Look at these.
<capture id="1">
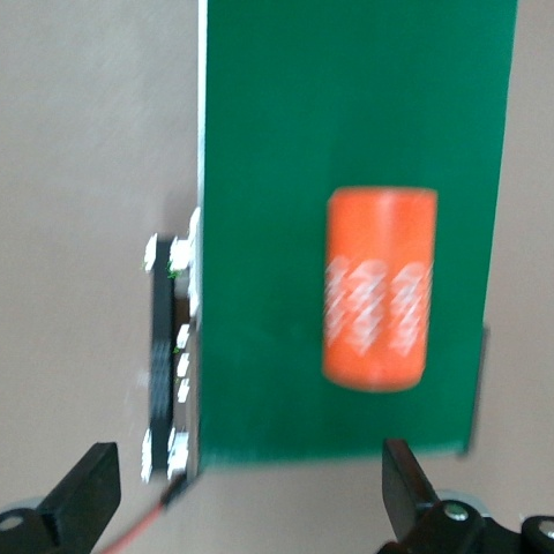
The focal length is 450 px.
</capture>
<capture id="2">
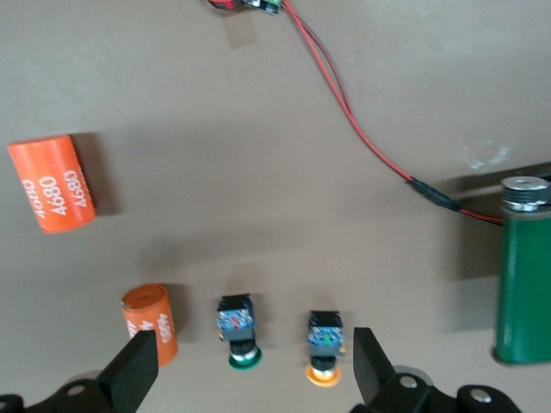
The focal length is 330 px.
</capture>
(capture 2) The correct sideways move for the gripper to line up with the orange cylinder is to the left.
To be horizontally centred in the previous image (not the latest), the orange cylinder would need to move left.
